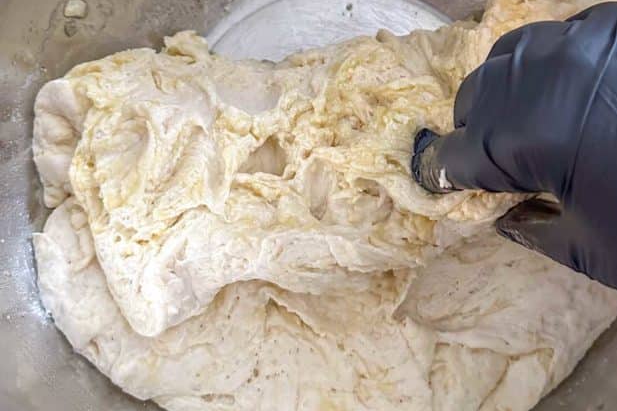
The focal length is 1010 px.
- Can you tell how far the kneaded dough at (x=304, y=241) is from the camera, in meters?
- 0.414 meters or so.
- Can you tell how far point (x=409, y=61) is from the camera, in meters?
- 0.449 meters or so.
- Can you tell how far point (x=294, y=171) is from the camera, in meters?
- 0.434 meters or so.
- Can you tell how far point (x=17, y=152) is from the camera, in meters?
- 0.436 meters or so.
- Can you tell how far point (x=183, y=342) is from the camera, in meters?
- 0.429 meters or so.
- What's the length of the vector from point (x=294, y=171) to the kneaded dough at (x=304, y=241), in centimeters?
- Looks like 3.4 centimeters.
